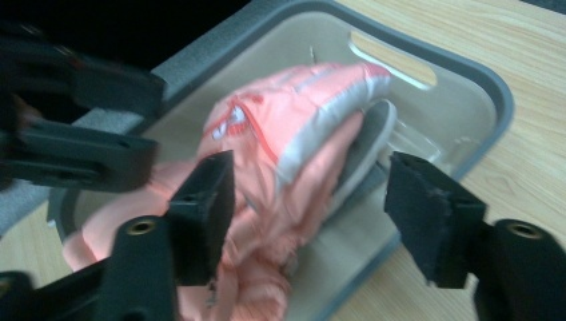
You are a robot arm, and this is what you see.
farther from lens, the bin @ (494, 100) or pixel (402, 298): Pixel (402, 298).
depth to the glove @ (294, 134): 15 centimetres.
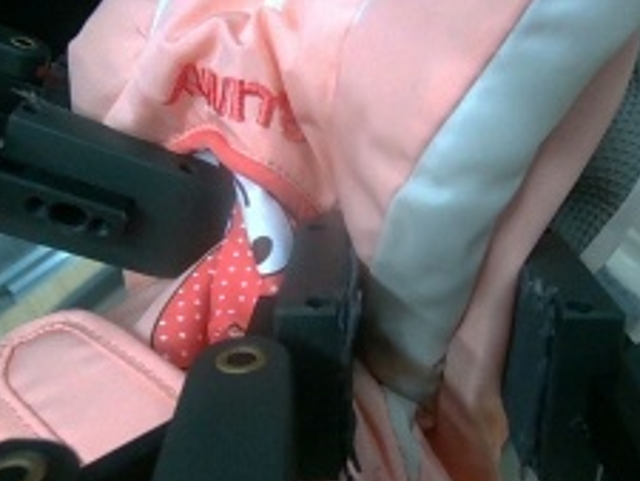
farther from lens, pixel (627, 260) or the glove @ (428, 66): Pixel (627, 260).
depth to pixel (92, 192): 9 centimetres.
